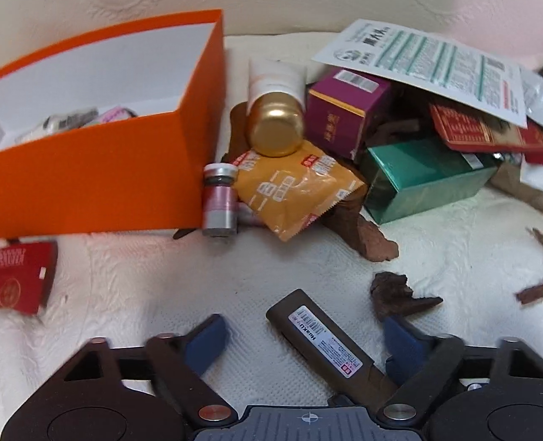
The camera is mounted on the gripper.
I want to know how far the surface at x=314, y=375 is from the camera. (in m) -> 0.143 m
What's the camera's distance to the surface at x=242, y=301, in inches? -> 6.6 in
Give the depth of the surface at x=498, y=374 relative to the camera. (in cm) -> 5.9 cm
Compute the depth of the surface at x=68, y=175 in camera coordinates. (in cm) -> 15.4 cm
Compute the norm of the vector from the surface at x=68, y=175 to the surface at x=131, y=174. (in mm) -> 42 mm
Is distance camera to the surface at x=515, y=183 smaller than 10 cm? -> no
